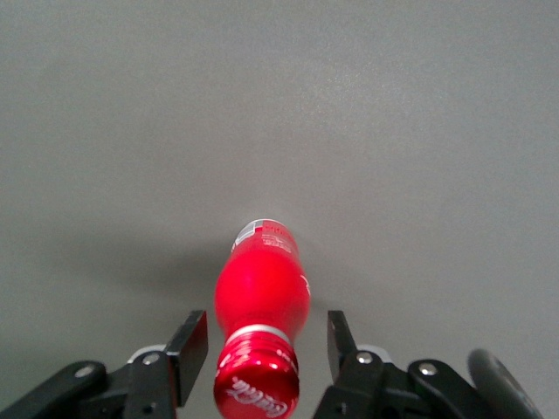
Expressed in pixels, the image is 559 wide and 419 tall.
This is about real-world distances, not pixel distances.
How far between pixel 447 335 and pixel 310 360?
12.6cm

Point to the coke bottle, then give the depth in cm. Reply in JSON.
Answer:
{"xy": [262, 288], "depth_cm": 14.4}

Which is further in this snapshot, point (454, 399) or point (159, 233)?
point (159, 233)

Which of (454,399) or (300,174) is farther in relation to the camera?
(300,174)

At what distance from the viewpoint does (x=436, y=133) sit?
0.279 m

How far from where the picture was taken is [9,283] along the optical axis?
0.280 metres

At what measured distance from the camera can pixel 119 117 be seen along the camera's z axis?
10.55 inches

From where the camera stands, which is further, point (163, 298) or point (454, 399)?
point (163, 298)

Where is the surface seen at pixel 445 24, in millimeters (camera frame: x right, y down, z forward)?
(130, -150, 269)

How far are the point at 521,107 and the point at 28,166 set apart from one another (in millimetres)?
410

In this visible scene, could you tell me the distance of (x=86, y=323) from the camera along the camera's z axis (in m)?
0.288

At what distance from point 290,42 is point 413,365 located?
0.808ft

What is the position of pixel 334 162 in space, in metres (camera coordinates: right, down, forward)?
(0.042, -0.039, 0.277)

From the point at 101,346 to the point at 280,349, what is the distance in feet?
0.825

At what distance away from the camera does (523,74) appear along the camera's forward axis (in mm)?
277

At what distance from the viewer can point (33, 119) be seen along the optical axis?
0.871 feet

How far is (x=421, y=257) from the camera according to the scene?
29.1 centimetres

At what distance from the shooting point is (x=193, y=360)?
0.130 m
